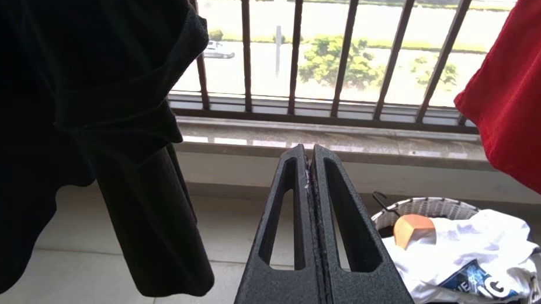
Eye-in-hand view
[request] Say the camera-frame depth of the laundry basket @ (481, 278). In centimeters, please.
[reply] 76.8
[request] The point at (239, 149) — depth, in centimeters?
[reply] 120.9
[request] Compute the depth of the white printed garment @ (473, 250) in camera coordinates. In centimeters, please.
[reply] 81.5
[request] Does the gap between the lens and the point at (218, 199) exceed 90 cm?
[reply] yes
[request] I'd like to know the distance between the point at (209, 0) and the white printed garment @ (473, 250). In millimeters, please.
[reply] 912
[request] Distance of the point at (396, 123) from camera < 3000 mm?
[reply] yes
